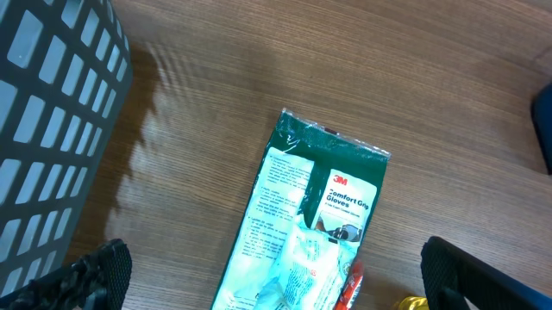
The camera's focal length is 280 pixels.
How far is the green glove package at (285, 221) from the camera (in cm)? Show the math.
Physical size ≈ 12.5 cm
Endpoints: (246, 208), (358, 246)
Size in the image = √((358 − 246)² + (246 − 208)²) = 118 px
Depth = focal length × physical size / size in the image = 280 × 12.5 / 118 = 29.7 cm
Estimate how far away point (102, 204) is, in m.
0.285
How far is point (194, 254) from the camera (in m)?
0.291
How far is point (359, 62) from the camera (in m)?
0.343
